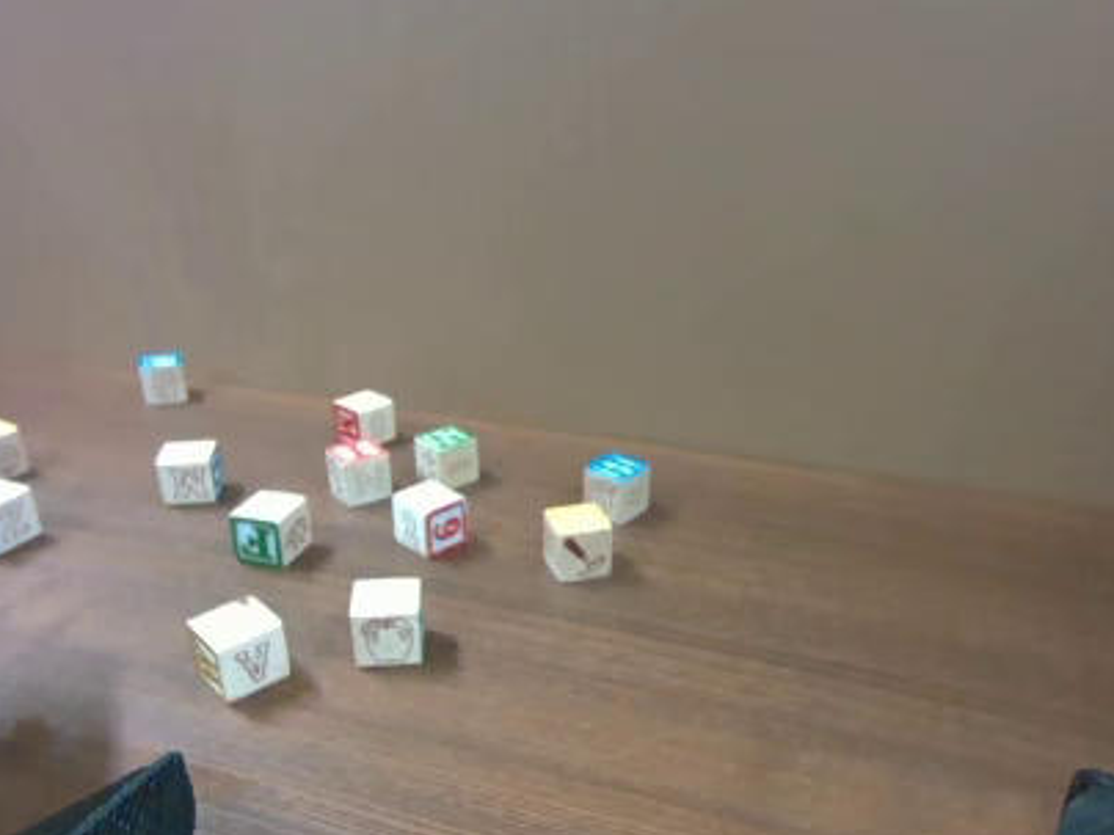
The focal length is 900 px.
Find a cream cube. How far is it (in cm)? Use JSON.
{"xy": [238, 629], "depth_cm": 38.2}
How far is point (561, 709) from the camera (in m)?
0.388
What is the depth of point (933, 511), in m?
0.575
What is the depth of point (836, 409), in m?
0.612
